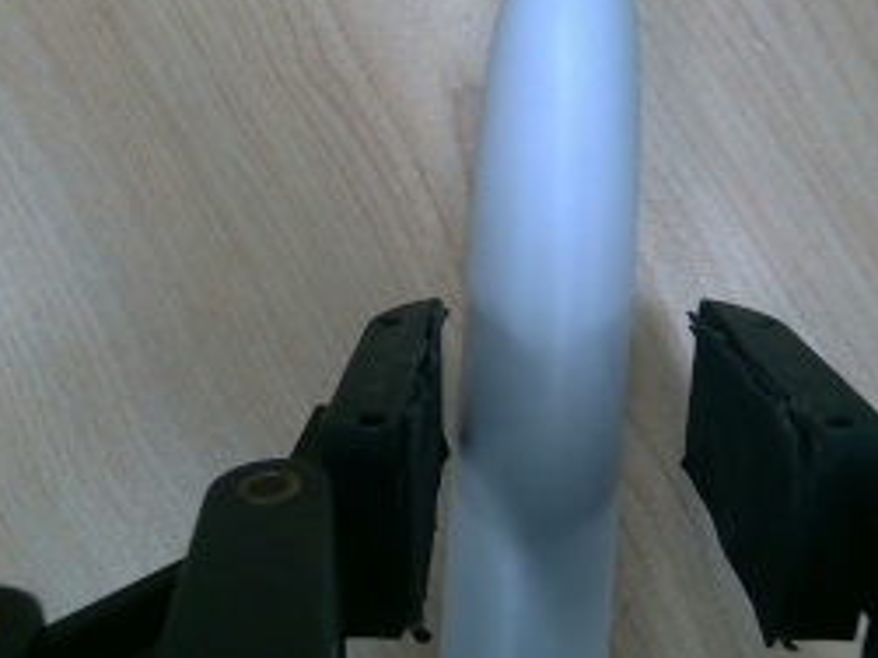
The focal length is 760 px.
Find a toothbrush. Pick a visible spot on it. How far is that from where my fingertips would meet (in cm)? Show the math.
Where the fingertips would meet: at (562, 355), depth ≈ 11.2 cm
Toothbrush: at (533, 526), depth ≈ 8.8 cm
Ahead = object depth − fingertip depth = 8.8 − 11.2 = -2.4 cm
Right of the fingertips ≈ -0.5 cm
Down from the fingertips ≈ 1.9 cm
Distance = √(ahead² + right² + down²) = √((-2.4)² + (-0.5)² + 1.9²) = 3.1 cm
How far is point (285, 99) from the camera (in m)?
0.127
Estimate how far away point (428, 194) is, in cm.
12.7
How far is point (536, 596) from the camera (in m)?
0.089
